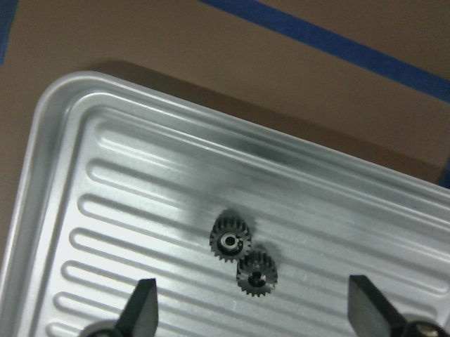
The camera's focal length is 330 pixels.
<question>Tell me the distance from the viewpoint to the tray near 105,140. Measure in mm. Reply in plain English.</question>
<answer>Around 171 millimeters.</answer>
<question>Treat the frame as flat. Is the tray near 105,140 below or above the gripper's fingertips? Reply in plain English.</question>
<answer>In the frame, the tray near 105,140 is above the gripper's fingertips.</answer>
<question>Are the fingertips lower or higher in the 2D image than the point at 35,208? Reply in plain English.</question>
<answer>The fingertips are lower in the 2D image.</answer>
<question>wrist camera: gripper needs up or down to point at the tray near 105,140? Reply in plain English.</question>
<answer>Direction: up.</answer>
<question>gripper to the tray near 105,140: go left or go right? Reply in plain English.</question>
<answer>Easy: left.</answer>
